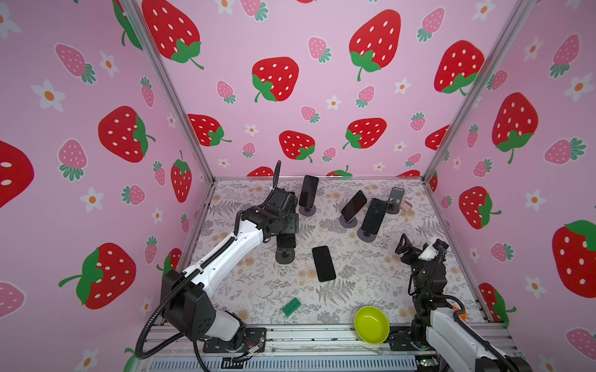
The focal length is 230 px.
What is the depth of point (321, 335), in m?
0.775
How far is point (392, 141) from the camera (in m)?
1.107
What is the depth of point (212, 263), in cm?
45.7
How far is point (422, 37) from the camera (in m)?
0.775
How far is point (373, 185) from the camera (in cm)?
121.0
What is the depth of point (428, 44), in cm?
78.6
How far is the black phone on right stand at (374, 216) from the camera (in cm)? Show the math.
Edges: (368, 233), (380, 199)
Actual size ≈ 15.2 cm
Size in the image = √((380 - 368)² + (233 - 199)²) = 36 px
Depth = focal length × actual size / size in the image = 230 × 15.2 / 36 = 97.1 cm
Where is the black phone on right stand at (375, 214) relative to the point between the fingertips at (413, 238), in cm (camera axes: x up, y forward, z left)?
8.1, 10.0, 11.3
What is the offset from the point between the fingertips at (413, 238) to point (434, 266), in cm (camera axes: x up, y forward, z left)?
-5.0, -18.5, 2.8
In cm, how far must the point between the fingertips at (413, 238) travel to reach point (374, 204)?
19.4
